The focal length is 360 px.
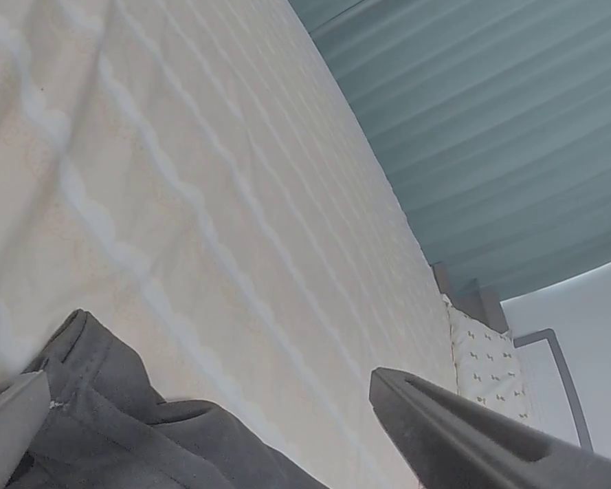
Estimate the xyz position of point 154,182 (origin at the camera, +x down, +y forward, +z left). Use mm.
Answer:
(-41, 220, 100)

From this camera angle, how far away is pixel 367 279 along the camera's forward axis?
0.604 meters

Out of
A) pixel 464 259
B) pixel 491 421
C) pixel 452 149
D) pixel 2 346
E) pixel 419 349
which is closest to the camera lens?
pixel 491 421

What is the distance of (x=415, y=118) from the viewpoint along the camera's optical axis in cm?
151.1

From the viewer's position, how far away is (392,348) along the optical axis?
624mm

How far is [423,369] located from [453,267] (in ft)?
4.001

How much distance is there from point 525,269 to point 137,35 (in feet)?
6.881

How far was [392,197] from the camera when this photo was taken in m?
1.234

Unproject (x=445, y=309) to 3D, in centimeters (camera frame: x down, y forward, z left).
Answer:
(27.3, 151.9, -59.4)

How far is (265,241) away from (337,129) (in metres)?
0.558

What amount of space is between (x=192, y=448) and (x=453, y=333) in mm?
1455

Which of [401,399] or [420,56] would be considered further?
[420,56]

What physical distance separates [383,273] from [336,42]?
1.100 metres

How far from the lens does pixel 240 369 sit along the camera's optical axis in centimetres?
24.8

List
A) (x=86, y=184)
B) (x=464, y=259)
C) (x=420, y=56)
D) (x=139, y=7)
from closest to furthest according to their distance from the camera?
(x=86, y=184)
(x=139, y=7)
(x=420, y=56)
(x=464, y=259)

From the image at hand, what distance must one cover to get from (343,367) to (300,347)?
0.103 meters

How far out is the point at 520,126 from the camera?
145.5 cm

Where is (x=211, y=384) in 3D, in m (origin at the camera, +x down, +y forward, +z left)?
(0.091, 0.217, 0.056)

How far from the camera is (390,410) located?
93 millimetres

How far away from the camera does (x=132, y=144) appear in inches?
8.25

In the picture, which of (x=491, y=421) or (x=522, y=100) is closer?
(x=491, y=421)

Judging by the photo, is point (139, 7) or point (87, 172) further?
point (139, 7)

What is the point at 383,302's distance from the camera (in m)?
0.657
